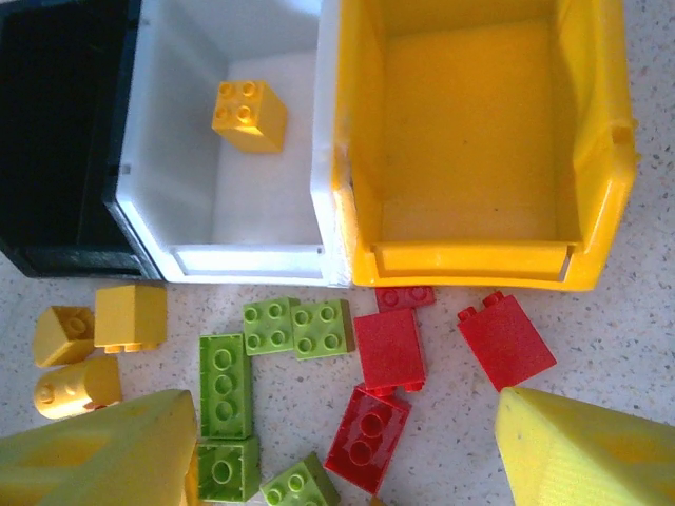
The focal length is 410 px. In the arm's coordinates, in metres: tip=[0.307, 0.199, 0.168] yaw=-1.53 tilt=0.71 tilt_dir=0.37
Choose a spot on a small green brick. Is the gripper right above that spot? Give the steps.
Small green brick: at (306, 484)
Spot straight below the gripper: (409, 372)
Offset right in the picture ≈ -0.061 m
Offset up in the picture ≈ -0.062 m
Picture right, in the arm's axes = (cos(yaw), sin(yaw)) = (cos(-1.53), sin(-1.53)) = (0.041, -0.999)
Picture up, in the arm's axes = (-sin(yaw), cos(yaw)) = (0.999, 0.041)
Move = offset right × picture right + offset up × picture up = -0.061 × (0.041, -0.999) + (-0.062) × (0.999, 0.041) = (-0.064, 0.058) m
Goal = tip + move = (0.307, 0.199) + (-0.064, 0.058) = (0.243, 0.257) m
Distance to move = √((-0.064)² + 0.058²) = 0.086 m
Lined up (within 0.02 m)? 0.086 ≥ 0.02, so no
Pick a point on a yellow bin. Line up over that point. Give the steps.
Yellow bin: at (483, 136)
Spot straight below the gripper: (409, 372)
Offset right in the picture ≈ 0.048 m
Offset up in the picture ≈ 0.136 m
Picture right, in the arm's axes = (cos(yaw), sin(yaw)) = (cos(-1.53), sin(-1.53)) = (0.041, -0.999)
Picture up, in the arm's axes = (-sin(yaw), cos(yaw)) = (0.999, 0.041)
Move = offset right × picture right + offset up × picture up = 0.048 × (0.041, -0.999) + 0.136 × (0.999, 0.041) = (0.138, -0.042) m
Goal = tip + move = (0.307, 0.199) + (0.138, -0.042) = (0.445, 0.157) m
Distance to move = √(0.138² + (-0.042)²) = 0.144 m
Lined up to begin with (within 0.02 m)? 0.144 ≥ 0.02, so no
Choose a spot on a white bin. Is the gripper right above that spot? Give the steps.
White bin: at (218, 215)
Spot straight below the gripper: (409, 372)
Offset right in the picture ≈ -0.131 m
Offset up in the picture ≈ 0.103 m
Picture right, in the arm's axes = (cos(yaw), sin(yaw)) = (cos(-1.53), sin(-1.53)) = (0.041, -0.999)
Picture up, in the arm's axes = (-sin(yaw), cos(yaw)) = (0.999, 0.041)
Move = offset right × picture right + offset up × picture up = -0.131 × (0.041, -0.999) + 0.103 × (0.999, 0.041) = (0.098, 0.135) m
Goal = tip + move = (0.307, 0.199) + (0.098, 0.135) = (0.405, 0.334) m
Distance to move = √(0.098² + 0.135²) = 0.167 m
Lined up (within 0.02 m)? 0.167 ≥ 0.02, so no
